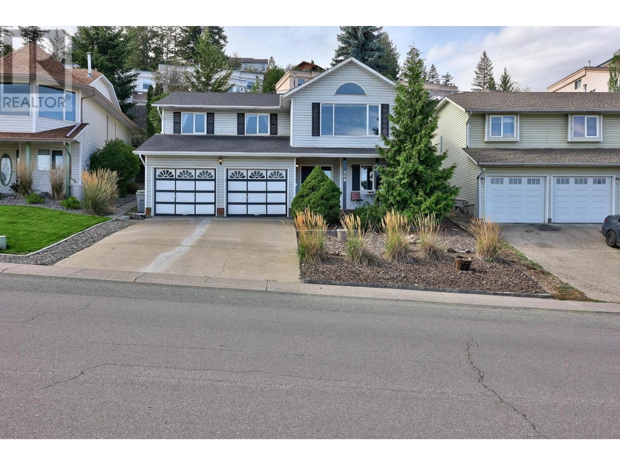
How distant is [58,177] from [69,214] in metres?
4.59

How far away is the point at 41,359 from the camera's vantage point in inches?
209

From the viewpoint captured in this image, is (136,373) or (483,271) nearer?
(136,373)

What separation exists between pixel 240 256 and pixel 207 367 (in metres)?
8.19

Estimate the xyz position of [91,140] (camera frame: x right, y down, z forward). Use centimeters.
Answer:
(-1201, -508, 2530)

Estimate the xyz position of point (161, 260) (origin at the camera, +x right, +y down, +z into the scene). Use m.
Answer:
(-4.01, 0.75, 12.44)

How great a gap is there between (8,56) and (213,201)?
12493 millimetres

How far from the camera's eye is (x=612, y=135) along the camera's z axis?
22594mm

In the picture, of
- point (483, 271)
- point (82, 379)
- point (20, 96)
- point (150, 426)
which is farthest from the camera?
point (20, 96)

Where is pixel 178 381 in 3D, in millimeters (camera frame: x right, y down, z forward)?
(-1389, 1570, 4844)

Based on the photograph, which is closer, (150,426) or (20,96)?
(150,426)

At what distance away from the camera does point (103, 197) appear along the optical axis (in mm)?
19453

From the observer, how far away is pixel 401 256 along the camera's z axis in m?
13.0

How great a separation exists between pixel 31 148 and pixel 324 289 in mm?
19284

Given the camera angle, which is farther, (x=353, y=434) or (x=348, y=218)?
(x=348, y=218)

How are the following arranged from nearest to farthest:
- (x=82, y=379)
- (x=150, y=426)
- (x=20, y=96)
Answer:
(x=150, y=426)
(x=82, y=379)
(x=20, y=96)

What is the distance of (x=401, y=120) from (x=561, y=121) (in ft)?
31.5

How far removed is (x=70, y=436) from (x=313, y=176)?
1605cm

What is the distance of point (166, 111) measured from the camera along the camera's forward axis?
2366 centimetres

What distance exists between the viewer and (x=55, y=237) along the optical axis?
46.2 feet

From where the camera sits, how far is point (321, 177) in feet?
62.1

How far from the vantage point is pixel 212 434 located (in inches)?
149

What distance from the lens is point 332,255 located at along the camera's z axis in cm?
1313
